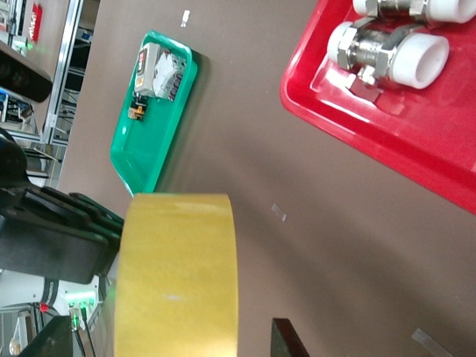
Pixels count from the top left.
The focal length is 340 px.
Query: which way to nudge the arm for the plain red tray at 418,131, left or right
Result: right
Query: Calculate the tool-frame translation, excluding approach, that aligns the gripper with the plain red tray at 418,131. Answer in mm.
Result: 214 mm to the right; 107 mm up
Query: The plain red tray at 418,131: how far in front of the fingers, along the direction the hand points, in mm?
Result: roughly 155 mm
